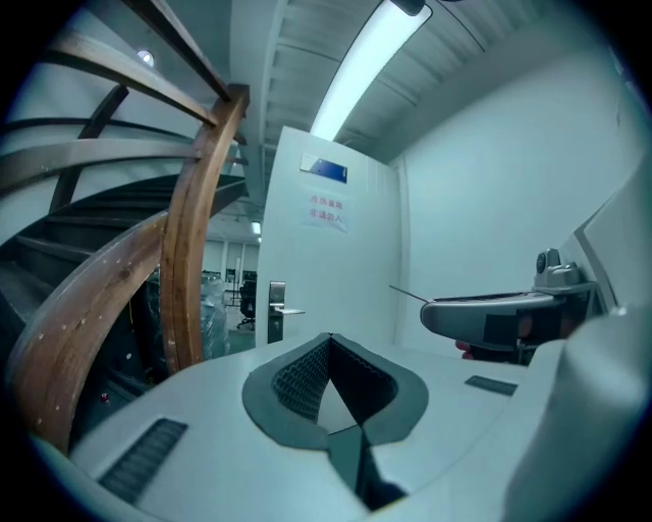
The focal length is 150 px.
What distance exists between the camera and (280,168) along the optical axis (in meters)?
0.685

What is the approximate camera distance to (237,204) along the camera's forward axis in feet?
8.474

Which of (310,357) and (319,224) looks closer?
(310,357)

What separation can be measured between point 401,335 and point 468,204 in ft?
2.837

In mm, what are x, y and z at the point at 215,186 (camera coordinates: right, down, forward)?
(-595, -391, 661)

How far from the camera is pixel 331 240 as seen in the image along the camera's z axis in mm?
784

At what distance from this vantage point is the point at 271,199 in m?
0.667

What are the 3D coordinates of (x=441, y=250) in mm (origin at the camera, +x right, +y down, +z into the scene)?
(621, -54, 736)

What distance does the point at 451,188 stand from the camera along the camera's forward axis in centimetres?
67.4

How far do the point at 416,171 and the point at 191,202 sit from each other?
4.261 feet

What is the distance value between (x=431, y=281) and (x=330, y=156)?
3.039 ft

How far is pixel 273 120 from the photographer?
1105mm

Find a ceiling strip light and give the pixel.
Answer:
(356, 61)

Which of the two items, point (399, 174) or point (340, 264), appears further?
point (399, 174)

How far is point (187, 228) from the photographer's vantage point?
0.513 metres

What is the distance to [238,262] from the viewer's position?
3866 millimetres

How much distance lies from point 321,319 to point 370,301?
1.024ft

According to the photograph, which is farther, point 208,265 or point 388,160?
point 208,265
